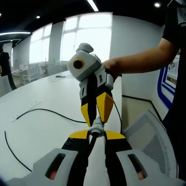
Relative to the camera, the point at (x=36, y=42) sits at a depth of 112.0 inches.
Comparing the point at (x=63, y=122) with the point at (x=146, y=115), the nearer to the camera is the point at (x=146, y=115).
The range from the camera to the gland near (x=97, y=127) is 4.3 inches.
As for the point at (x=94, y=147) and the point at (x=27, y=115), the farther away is the point at (x=27, y=115).
